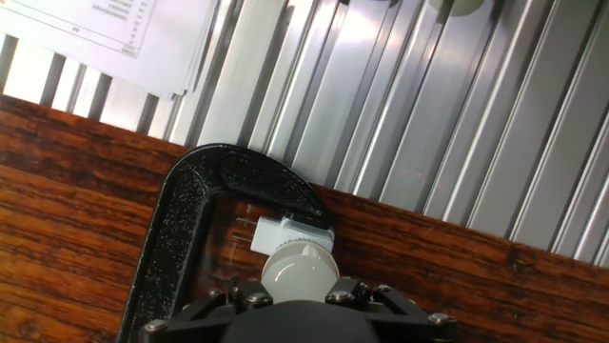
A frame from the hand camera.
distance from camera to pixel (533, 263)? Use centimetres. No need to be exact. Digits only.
37
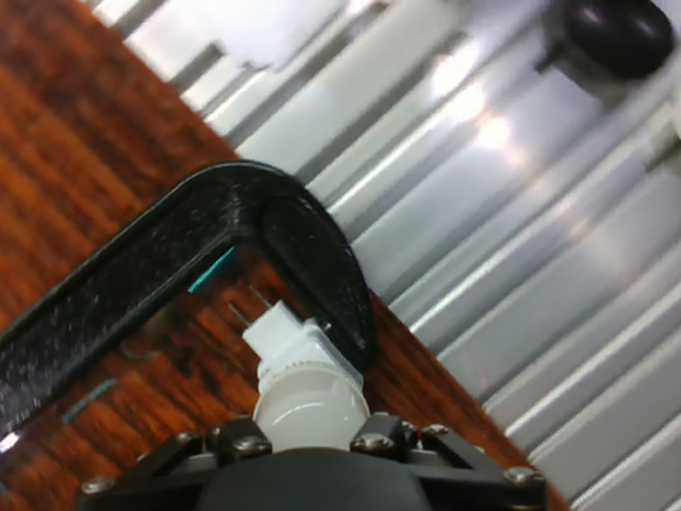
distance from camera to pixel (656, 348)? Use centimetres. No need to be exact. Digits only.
37
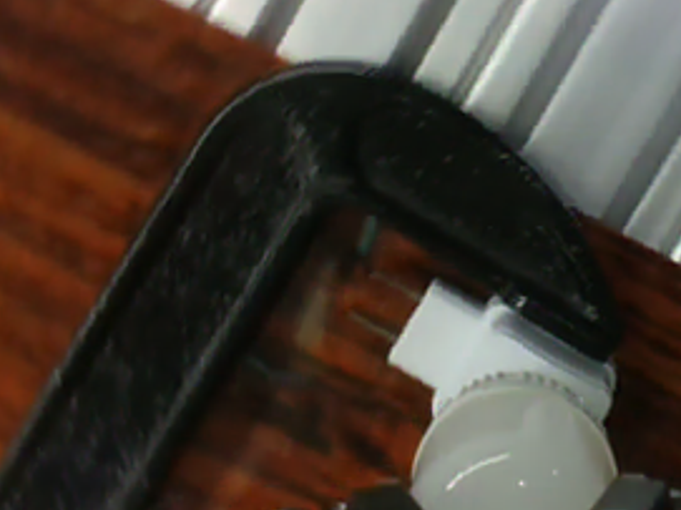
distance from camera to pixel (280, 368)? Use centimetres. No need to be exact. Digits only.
37
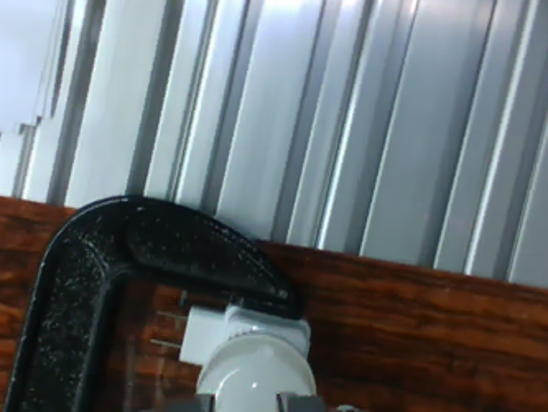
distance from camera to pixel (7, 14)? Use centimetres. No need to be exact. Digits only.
38
